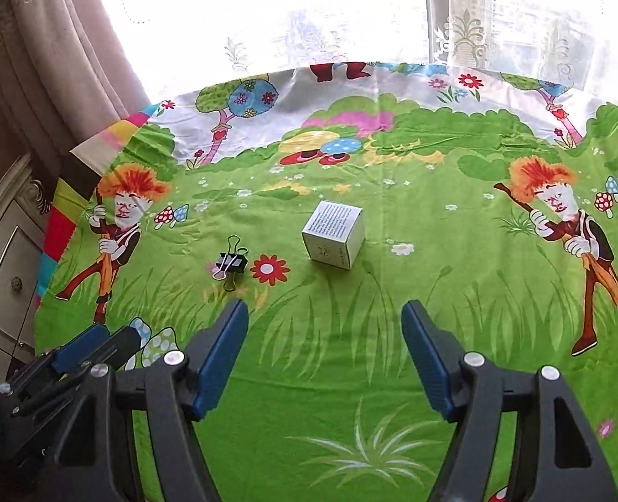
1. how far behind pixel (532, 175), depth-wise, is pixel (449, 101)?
Close to 9.7 centimeters.
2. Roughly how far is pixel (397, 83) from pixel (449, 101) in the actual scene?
Approximately 9.3 centimeters.
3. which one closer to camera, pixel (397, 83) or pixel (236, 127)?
I'd say pixel (397, 83).
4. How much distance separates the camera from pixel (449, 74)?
That's 36.4 centimeters.
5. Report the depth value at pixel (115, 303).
Pixel (115, 303) sits about 28.7 centimeters away.
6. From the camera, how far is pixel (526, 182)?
25.5 centimeters.
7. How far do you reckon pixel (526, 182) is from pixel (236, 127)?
Close to 46.3 centimeters.
